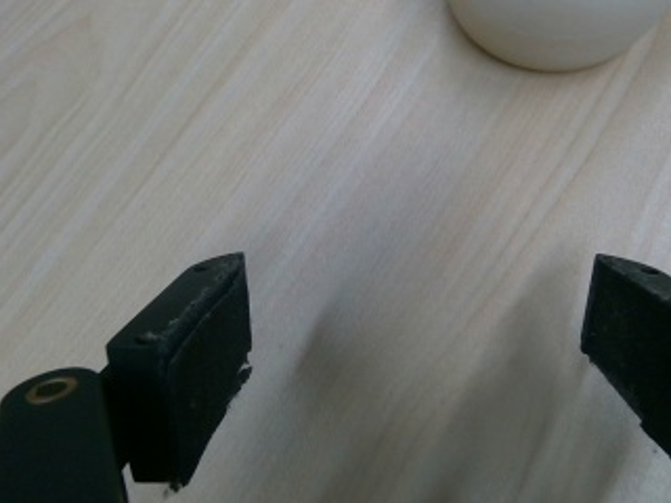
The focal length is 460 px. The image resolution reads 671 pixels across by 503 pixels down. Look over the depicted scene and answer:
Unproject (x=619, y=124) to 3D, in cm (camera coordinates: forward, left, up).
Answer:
(12.1, -8.0, 3.6)

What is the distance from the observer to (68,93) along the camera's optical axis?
16.2cm

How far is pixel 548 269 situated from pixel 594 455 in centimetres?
4.6

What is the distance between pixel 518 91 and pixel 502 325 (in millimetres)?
70

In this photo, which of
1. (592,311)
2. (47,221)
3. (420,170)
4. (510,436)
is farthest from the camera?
(47,221)

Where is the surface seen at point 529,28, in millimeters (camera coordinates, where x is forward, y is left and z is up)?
(111, -50, 57)

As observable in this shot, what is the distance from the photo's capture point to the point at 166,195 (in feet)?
0.470

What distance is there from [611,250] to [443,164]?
0.050 meters

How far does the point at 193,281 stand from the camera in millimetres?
84

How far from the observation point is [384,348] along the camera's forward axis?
0.118 m

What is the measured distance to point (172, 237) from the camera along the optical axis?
139mm

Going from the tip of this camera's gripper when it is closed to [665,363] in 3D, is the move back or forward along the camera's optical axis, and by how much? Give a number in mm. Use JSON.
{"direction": "back", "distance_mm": 43}

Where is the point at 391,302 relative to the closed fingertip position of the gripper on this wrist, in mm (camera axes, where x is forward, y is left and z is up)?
(9, 6, -7)

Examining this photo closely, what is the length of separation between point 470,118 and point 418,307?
0.058 m

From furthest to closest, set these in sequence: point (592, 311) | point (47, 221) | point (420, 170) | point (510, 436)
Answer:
1. point (47, 221)
2. point (420, 170)
3. point (510, 436)
4. point (592, 311)

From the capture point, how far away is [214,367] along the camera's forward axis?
0.079 meters

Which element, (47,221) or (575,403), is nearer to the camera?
(575,403)

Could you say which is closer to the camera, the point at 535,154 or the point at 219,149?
the point at 535,154

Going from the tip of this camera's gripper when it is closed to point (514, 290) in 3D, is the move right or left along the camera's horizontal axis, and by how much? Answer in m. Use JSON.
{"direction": "right", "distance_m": 0.026}

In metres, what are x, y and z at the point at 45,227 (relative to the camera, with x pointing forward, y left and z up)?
(0.149, 0.090, 0.008)

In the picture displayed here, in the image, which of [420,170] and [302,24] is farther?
[302,24]

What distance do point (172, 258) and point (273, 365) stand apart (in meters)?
0.044

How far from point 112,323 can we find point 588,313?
124mm

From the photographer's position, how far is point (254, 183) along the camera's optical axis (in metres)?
0.138

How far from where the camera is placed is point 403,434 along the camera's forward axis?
0.111 metres

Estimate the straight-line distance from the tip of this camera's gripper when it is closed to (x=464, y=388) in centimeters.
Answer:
3.0

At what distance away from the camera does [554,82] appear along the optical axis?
12.8 centimetres
